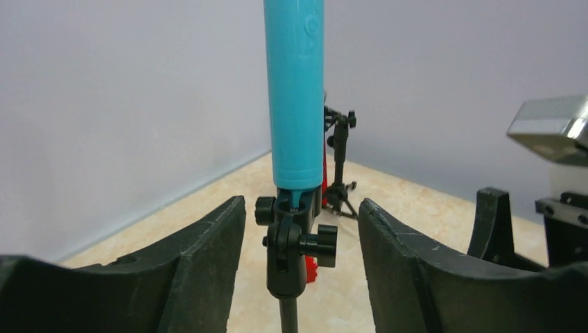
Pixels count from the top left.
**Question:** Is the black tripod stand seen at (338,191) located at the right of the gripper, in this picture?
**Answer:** yes

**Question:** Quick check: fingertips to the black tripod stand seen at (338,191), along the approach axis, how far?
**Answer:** 23cm

